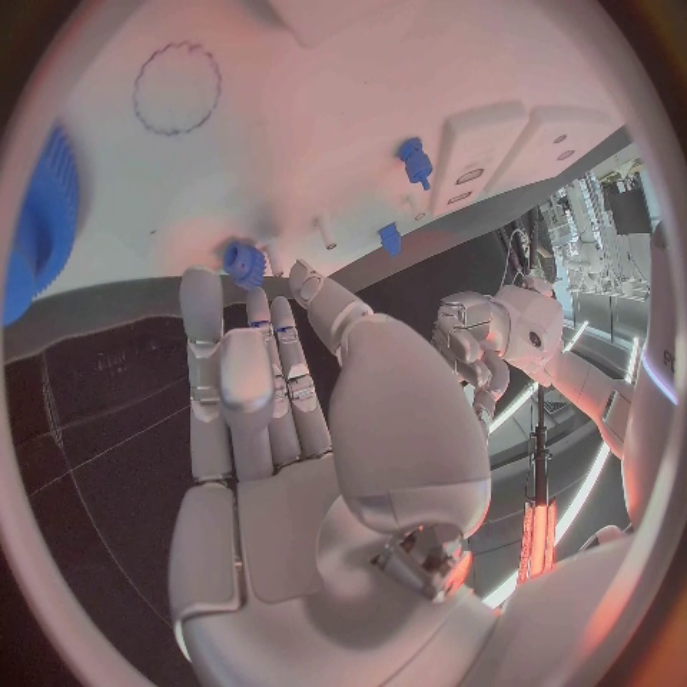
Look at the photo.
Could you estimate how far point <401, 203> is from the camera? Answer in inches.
Roughly 5.7in.
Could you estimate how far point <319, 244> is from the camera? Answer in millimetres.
166mm.
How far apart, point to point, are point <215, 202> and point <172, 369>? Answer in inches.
Roughly 24.0in in a straight line.
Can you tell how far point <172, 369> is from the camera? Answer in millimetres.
Point <172, 369> sits about 461mm away.
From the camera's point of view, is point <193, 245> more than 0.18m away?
No
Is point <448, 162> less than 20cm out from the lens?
Yes
